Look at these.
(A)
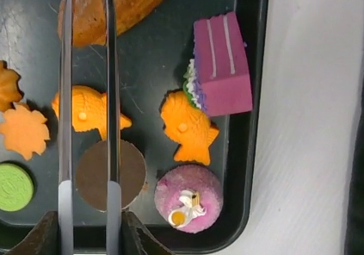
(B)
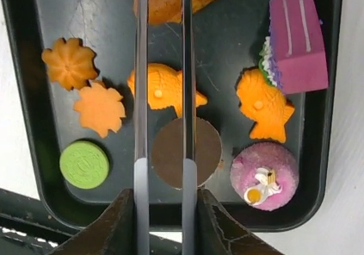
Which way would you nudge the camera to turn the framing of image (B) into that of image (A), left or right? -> right
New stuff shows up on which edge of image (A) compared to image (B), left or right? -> right
